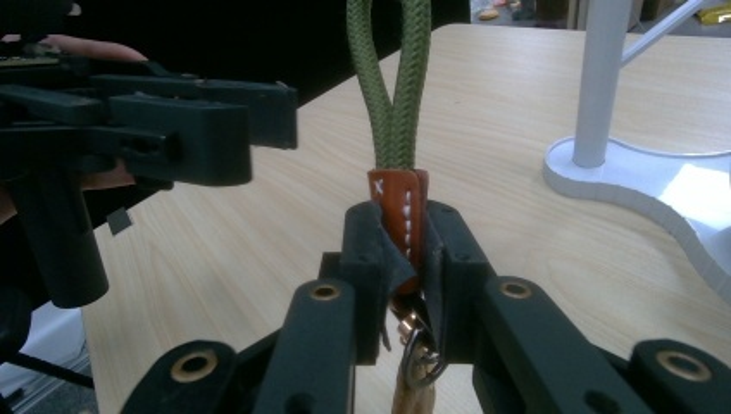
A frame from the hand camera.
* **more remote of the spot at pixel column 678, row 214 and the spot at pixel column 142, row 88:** The spot at pixel column 678, row 214.
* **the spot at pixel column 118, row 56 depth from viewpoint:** 185 mm.
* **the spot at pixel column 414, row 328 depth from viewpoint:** 88 mm.
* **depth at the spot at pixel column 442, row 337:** 78 mm.
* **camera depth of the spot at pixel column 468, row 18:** 1301 mm.
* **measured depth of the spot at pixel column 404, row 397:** 95 mm.
